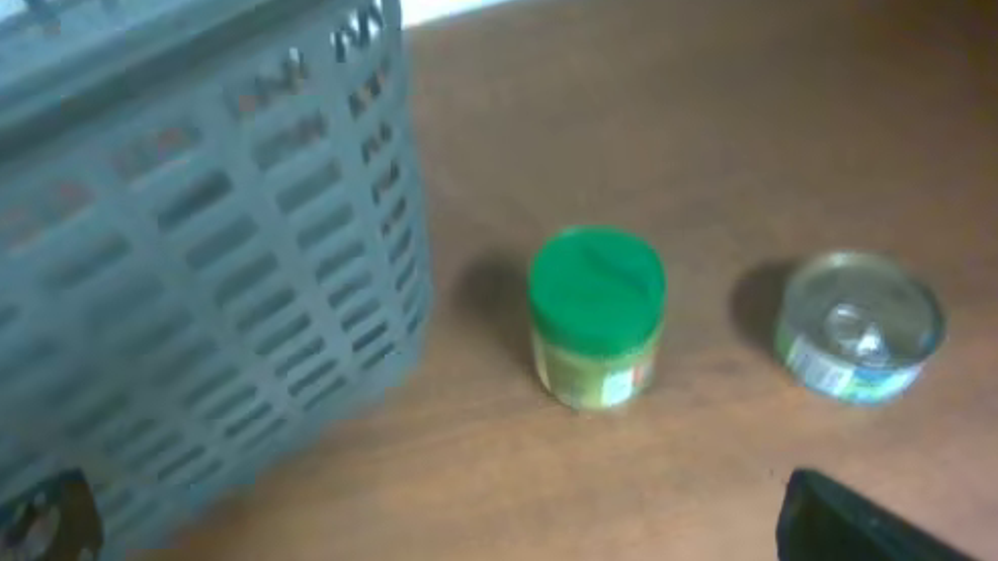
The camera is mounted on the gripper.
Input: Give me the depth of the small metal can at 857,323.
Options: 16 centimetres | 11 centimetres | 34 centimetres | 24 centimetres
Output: 34 centimetres
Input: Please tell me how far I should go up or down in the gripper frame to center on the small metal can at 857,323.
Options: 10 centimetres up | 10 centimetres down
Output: 10 centimetres down
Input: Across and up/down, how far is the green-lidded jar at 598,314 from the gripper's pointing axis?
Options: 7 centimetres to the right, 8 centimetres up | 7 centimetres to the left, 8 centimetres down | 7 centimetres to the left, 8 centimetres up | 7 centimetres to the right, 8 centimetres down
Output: 7 centimetres to the right, 8 centimetres down
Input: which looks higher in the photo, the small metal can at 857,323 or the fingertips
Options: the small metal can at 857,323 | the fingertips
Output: the small metal can at 857,323
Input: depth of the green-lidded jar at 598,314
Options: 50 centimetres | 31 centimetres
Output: 31 centimetres
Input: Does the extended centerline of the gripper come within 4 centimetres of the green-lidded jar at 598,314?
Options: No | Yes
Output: No
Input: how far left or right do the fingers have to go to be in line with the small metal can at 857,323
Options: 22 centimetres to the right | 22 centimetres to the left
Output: 22 centimetres to the right
